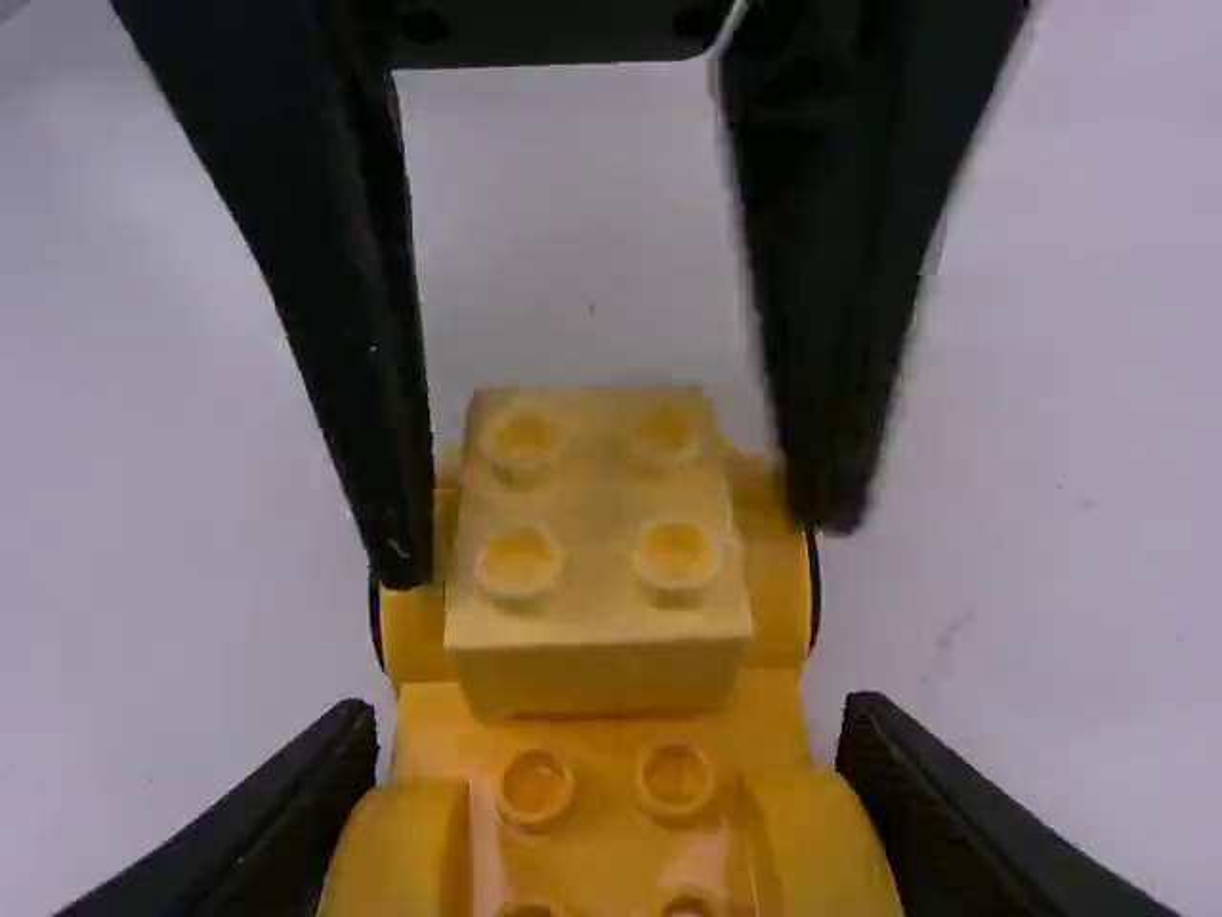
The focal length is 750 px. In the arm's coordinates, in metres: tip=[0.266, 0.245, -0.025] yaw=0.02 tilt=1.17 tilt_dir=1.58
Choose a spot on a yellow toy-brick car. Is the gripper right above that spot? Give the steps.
Yellow toy-brick car: pixel (604, 742)
Spot straight below the gripper: (618, 741)
Error right in the picture ≈ -0.002 m
Error up in the picture ≈ -0.003 m
Picture right, in the arm's axes = (cos(yaw), sin(yaw)) = (cos(0.02), sin(0.02)) = (1.000, 0.020)
Picture up, in the arm's axes = (-sin(yaw), cos(yaw)) = (-0.020, 1.000)
Move = error right × picture right + error up × picture up = -0.002 × (1.000, 0.020) + (-0.003) × (-0.020, 1.000) = (-0.002, -0.003) m
New position = tip + move = (0.266, 0.245) + (-0.002, -0.003) = (0.264, 0.242) m
Length of the move = √((-0.002)² + (-0.003)²) = 0.004 m
Lined up (within 0.02 m)? 0.004 < 0.02, so yes
